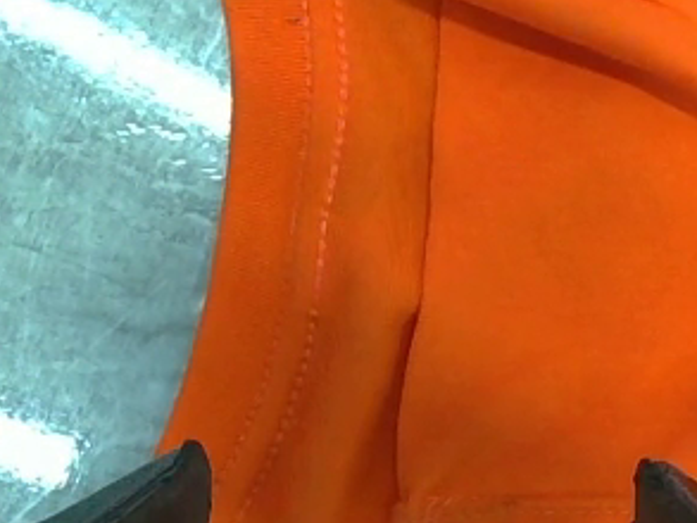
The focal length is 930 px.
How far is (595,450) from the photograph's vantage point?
0.235m

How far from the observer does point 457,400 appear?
0.751 feet

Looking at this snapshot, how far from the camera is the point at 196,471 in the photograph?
14.4cm

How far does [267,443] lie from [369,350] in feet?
0.113

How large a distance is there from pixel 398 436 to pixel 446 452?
0.013 metres

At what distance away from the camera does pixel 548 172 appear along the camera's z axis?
0.235m

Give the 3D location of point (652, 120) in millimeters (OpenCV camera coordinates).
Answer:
(79, -37, 239)

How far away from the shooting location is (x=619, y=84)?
0.237m

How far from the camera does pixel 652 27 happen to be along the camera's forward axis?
22.5 cm

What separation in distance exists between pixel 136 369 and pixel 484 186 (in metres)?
0.096

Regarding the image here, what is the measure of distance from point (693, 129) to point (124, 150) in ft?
0.468

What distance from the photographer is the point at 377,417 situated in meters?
0.230

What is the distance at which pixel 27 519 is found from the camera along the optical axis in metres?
0.229

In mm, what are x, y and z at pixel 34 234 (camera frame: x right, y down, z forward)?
(-72, -6, 226)

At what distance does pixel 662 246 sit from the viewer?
24.0 centimetres

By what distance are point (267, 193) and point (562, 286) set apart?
3.03 inches

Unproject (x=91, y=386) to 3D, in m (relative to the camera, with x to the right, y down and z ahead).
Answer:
(-0.061, 0.030, 0.229)
